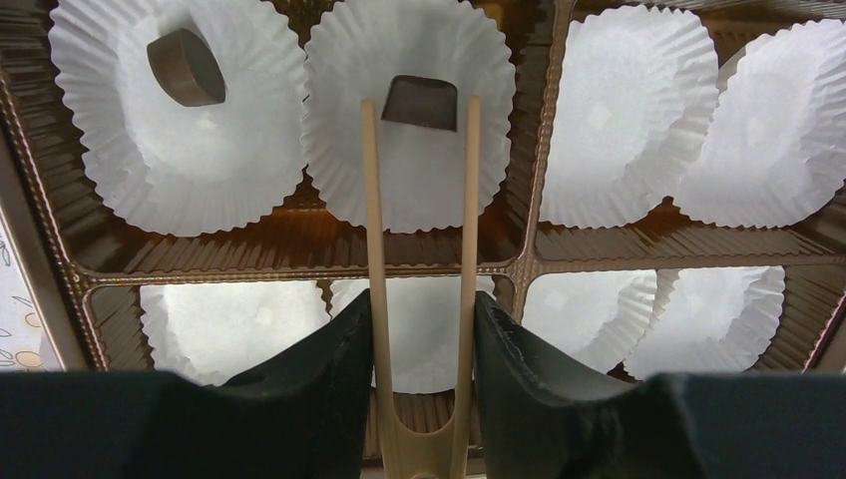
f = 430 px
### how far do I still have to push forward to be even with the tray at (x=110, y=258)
0.9 centimetres

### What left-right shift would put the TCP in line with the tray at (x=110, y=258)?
10.8 centimetres left

